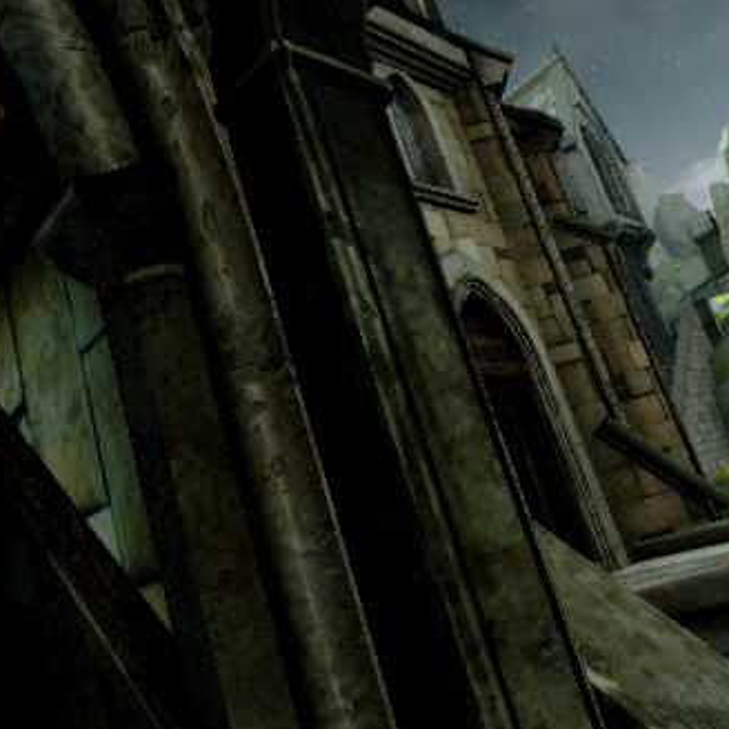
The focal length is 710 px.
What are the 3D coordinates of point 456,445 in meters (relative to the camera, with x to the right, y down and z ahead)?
(0.15, 0.14, 1.19)

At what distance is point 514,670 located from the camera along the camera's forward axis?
1.06m

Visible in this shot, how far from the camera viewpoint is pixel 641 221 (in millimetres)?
34339

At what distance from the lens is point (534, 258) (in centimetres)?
1040

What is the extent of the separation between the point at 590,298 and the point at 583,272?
488 millimetres

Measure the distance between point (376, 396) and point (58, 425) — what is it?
1.28 m

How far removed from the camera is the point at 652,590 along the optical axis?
5.22 metres

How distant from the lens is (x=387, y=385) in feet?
3.71

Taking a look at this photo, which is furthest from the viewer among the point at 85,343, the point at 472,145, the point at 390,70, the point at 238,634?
the point at 472,145

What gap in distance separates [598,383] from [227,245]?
9.20m

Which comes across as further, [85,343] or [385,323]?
[85,343]

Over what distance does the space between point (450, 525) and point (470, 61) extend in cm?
1140

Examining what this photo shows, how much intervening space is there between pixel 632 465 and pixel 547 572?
9.01m

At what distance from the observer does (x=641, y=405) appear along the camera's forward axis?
11.8 metres

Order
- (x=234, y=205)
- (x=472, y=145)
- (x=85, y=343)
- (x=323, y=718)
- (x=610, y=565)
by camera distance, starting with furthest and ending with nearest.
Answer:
(x=472, y=145), (x=610, y=565), (x=85, y=343), (x=234, y=205), (x=323, y=718)

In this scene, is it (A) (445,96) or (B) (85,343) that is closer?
(B) (85,343)

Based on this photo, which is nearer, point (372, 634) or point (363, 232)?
point (372, 634)

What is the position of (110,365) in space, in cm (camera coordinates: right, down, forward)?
(-66, 0, 181)

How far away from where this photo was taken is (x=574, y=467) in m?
9.10

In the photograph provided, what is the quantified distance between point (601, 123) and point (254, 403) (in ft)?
125

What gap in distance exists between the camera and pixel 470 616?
1040 millimetres

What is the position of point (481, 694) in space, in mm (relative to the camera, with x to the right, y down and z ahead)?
(164, 471, 1008)

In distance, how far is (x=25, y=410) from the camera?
7.18 ft
